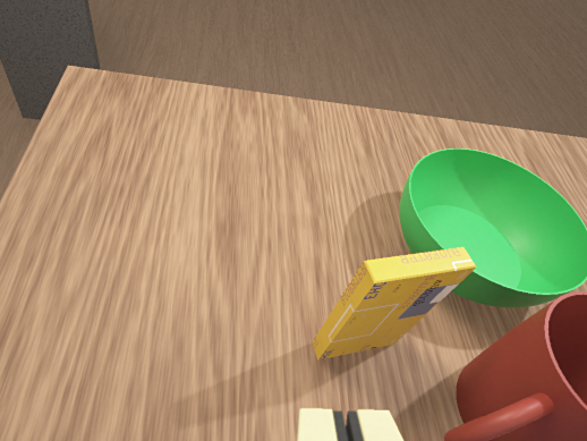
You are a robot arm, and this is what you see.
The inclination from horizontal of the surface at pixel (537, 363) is 90 degrees.
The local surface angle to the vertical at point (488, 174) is 12 degrees.
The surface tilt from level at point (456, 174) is 69 degrees.
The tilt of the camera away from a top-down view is 43 degrees.
